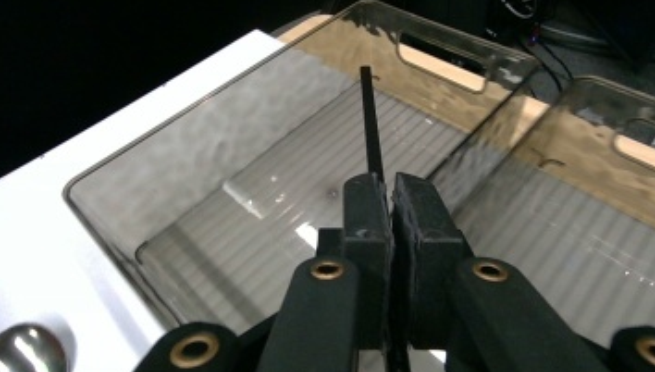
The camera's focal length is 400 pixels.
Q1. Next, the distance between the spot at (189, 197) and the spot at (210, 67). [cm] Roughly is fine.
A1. I'd say 18 centimetres.

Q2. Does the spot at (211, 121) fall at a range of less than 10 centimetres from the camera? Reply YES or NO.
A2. NO

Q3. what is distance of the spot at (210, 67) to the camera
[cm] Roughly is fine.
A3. It's about 42 centimetres away.

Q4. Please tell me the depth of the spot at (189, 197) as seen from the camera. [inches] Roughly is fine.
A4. 12 inches or so.

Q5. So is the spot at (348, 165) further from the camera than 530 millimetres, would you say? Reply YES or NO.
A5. NO

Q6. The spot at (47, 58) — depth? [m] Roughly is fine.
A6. Approximately 0.67 metres.

